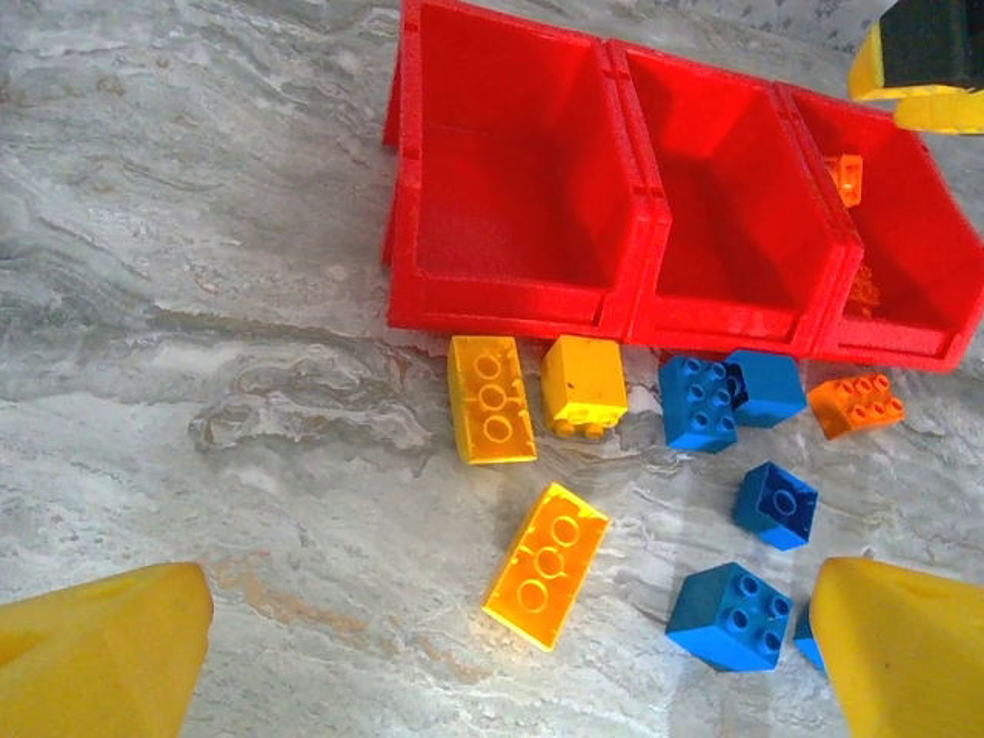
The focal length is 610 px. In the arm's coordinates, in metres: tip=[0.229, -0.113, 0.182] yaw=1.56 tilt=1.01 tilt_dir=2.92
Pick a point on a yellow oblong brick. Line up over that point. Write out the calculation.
Yellow oblong brick: pixel (546, 565)
Where the gripper would land: (373, 672)
Error right in the image: about 0.067 m
Error up in the image: about 0.042 m
Image right, in the arm's axes = (cos(yaw), sin(yaw)) = (cos(1.56), sin(1.56)) = (0.011, 1.000)
Image up, in the arm's axes = (-sin(yaw), cos(yaw)) = (-1.000, 0.011)
Move = error right * image right + error up * image up = 0.067 * (0.011, 1.000) + 0.042 * (-1.000, 0.011) = (-0.041, 0.067) m
New position = tip + move = (0.229, -0.113) + (-0.041, 0.067) = (0.188, -0.046) m
Length of the move = sqrt((-0.041)^2 + 0.067^2) = 0.079 m
Lined up already (within 0.02 m)? 0.079 >= 0.02, so no
